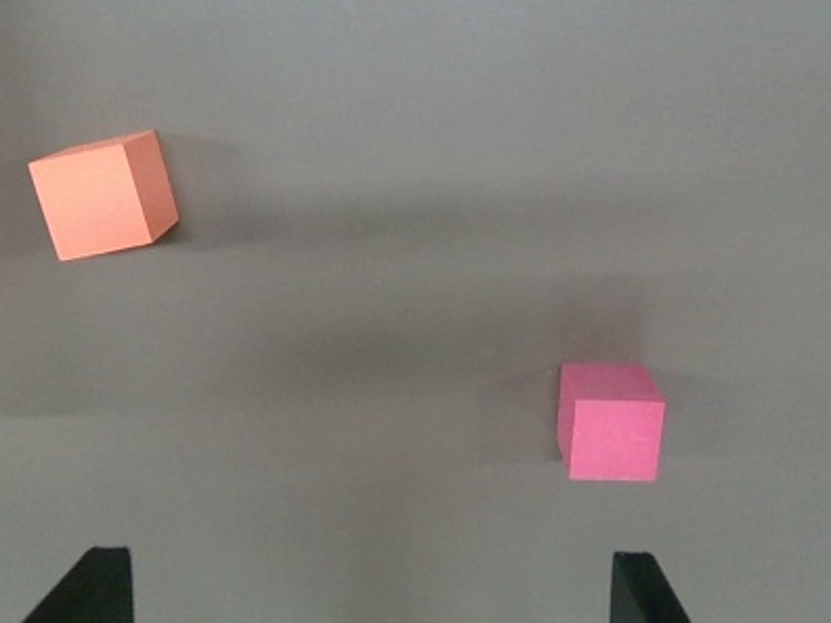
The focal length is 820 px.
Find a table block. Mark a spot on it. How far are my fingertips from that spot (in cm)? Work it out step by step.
Where the fingertips would meet: at (375, 570), depth ≈ 16.4 cm
Table block: at (613, 410), depth ≈ 52.7 cm
Ahead = object depth − fingertip depth = 52.7 − 16.4 = 36.3 cm
Right of the fingertips ≈ 13.2 cm
Down from the fingertips ≈ 3.3 cm
Straight-line distance = √(ahead² + right² + down²) = √(36.3² + 13.2² + 3.3²) = 38.8 cm
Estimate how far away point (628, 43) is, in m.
0.520
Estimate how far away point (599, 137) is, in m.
0.538
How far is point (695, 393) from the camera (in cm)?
59.2
